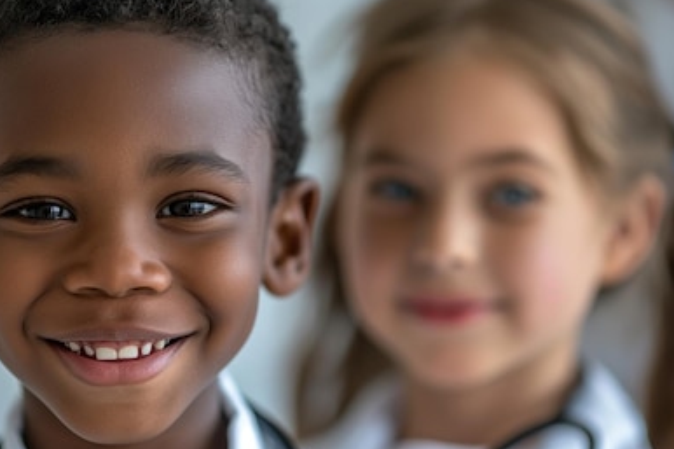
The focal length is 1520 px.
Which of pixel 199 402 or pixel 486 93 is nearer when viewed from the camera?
pixel 199 402

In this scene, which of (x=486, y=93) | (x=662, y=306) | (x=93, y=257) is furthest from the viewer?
(x=662, y=306)

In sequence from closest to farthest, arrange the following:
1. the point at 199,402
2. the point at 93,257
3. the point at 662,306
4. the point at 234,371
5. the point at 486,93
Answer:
the point at 93,257
the point at 199,402
the point at 486,93
the point at 662,306
the point at 234,371

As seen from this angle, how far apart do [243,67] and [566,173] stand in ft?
1.63

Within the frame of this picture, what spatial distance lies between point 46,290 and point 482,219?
0.53 metres

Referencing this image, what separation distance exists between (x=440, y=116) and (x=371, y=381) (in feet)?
1.21

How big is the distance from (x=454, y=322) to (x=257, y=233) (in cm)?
42

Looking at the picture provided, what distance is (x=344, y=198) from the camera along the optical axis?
4.37 ft

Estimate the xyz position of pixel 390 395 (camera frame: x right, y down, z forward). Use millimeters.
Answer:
(49, 156, 1389)

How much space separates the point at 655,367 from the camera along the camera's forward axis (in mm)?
1447

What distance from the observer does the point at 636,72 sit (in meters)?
1.37

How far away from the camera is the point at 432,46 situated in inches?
50.6

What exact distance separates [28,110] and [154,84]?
0.07 metres

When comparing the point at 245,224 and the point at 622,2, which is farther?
the point at 622,2

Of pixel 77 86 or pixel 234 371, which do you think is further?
pixel 234 371

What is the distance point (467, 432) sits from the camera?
1.30m

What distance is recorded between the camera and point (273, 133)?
860mm

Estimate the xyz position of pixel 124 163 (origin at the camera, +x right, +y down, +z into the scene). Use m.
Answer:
(-0.11, -0.03, 0.76)

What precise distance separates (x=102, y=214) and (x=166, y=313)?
0.20 ft

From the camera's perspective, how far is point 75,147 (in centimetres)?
76

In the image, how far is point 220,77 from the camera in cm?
81

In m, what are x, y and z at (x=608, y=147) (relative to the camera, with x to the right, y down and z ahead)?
(0.23, -0.06, 1.29)

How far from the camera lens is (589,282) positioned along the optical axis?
4.23 ft
